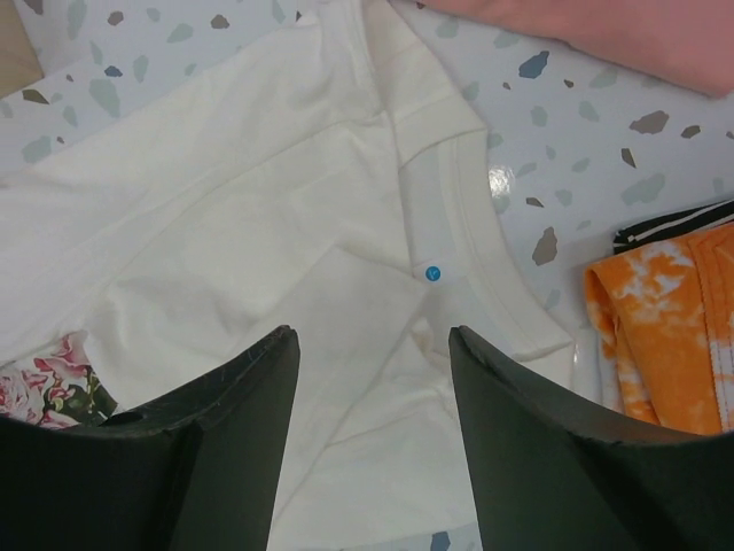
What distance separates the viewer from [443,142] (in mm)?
261

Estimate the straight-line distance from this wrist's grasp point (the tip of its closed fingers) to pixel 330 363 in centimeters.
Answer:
13.2

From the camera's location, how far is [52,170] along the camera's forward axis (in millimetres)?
281

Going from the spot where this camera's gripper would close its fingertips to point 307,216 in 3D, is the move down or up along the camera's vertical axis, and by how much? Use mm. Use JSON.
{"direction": "up", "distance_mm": 57}

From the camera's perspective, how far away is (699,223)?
242mm

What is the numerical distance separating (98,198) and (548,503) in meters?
0.304

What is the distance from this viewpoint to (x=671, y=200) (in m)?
0.253

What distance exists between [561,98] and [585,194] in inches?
2.22

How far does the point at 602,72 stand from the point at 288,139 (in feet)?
0.603

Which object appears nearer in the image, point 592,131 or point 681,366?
point 681,366

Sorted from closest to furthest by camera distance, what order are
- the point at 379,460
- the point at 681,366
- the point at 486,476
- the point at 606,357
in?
1. the point at 486,476
2. the point at 681,366
3. the point at 606,357
4. the point at 379,460

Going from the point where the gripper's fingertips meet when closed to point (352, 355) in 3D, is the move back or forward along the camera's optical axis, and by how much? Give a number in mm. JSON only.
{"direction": "forward", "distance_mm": 124}

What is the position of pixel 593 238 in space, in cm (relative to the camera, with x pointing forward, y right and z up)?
(25.8, 12.5, 2.5)

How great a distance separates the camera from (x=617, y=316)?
0.773ft

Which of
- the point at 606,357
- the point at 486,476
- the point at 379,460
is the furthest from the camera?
the point at 379,460

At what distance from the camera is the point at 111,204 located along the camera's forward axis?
27.9cm

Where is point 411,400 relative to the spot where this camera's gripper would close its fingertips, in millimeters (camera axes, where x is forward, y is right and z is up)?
(123, 22, -53)

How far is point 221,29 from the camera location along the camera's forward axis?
0.267 metres

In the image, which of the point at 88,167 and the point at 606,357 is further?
the point at 88,167

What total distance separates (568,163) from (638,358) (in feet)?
0.370

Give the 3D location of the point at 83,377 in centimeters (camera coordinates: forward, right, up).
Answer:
(28.6, -18.8, -6.1)

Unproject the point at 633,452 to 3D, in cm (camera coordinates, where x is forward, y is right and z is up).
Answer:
(4.4, 2.6, -1.7)

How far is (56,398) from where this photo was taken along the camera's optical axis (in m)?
0.287

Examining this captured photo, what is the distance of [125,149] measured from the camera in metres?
0.276

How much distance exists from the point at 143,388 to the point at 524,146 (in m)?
0.275

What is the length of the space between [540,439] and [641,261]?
0.187 metres
